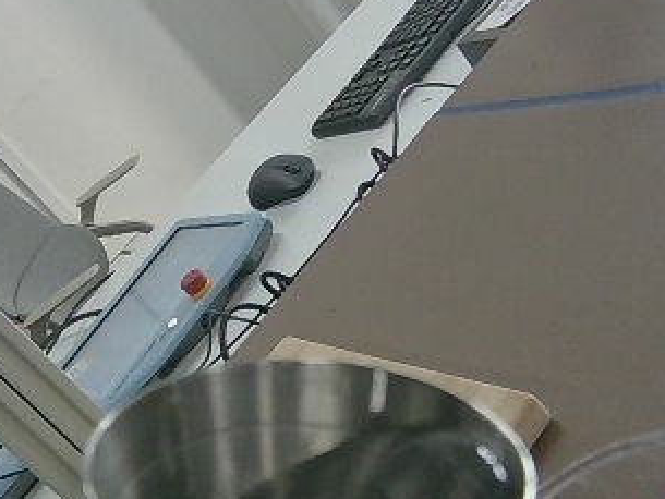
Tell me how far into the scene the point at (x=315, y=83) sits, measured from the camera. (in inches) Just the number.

58.6

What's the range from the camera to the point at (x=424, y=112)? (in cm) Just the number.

115.6

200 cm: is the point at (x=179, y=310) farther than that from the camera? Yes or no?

No

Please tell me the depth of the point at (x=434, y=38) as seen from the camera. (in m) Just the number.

1.249

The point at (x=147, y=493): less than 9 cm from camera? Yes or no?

No

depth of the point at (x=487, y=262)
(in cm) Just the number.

64.1

